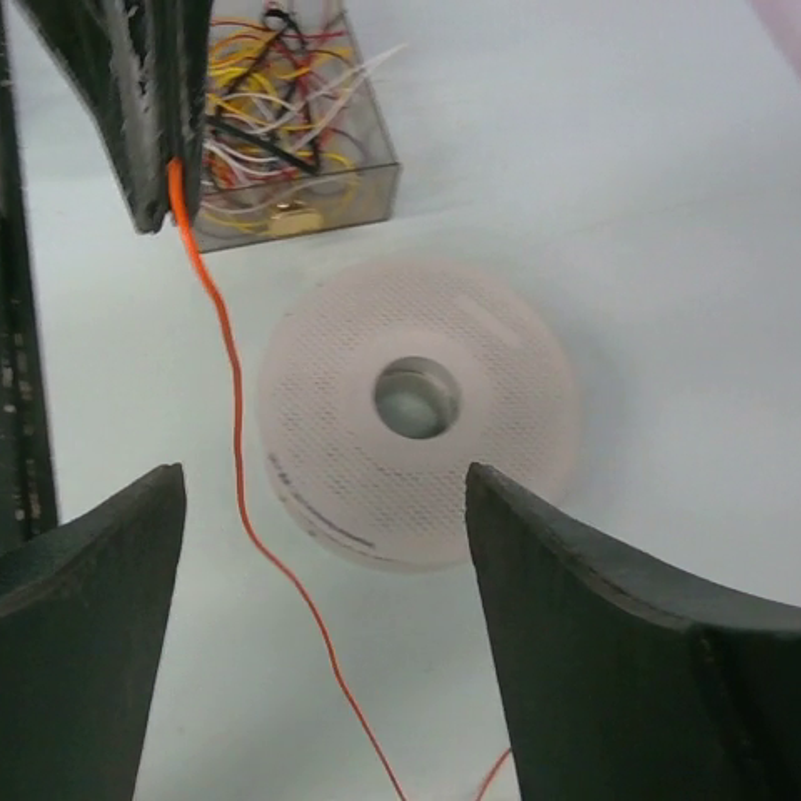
Question: how much do we shift the wrist sideways to center the fingers on the white round perforated spool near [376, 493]
[A] 1 inch right [B] 1 inch left
Answer: [A] 1 inch right

Question: How much does the wrist need to advance for the fingertips to be even with the white round perforated spool? Roughly is fine.
Answer: 5 inches

